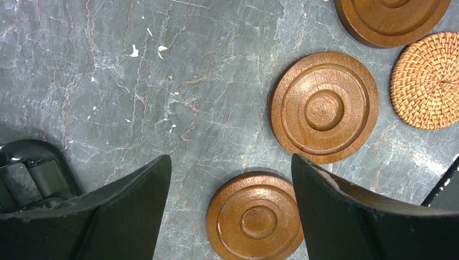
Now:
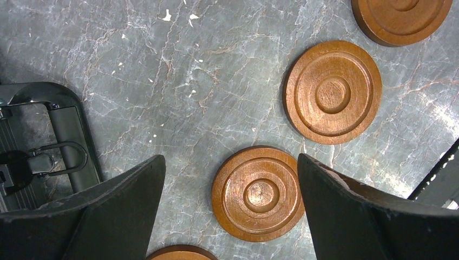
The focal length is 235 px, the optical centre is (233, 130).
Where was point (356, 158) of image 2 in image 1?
[357, 172]
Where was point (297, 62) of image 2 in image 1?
[281, 81]
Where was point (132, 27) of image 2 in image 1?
[100, 68]
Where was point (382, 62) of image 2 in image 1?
[377, 66]
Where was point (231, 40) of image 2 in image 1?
[206, 67]
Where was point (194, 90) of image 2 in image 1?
[174, 125]
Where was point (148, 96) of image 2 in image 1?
[127, 137]
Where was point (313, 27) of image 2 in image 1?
[294, 39]
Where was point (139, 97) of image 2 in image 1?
[119, 138]
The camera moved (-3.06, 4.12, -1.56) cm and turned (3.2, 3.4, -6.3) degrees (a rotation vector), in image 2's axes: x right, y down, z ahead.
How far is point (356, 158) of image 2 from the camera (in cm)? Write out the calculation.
Match in image 1: (357, 172)
Lens distortion: small
Without the rotation = (357, 172) rotated by (-3.2, -3.4, 6.3) degrees = (335, 197)
Disparity in y = 197 - 158 = 39 px
Pixels from centre = 197 - 130 = 67 px
Depth = (focal length × move down - pixels from centre × move ahead) / disparity = (235 × 4.12 - 67 × (-1.56)) / 39 = (968.2 - (-104.52)) / 39 = 1072.72 / 39 = 27.5 cm
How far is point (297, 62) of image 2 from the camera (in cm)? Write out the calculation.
Match in image 1: (281, 81)
Lens distortion: small
Without the rotation = (281, 81) rotated by (-3.2, -3.4, 6.3) degrees = (271, 100)
Disparity in y = 100 - 62 = 38 px
Pixels from centre = 100 - 130 = -30 px
Depth = (focal length × move down - pixels from centre × move ahead) / disparity = (235 × 4.12 - (-30) × (-1.56)) / 38 = (968.2 - 46.8) / 38 = 921.4 / 38 = 24.2 cm
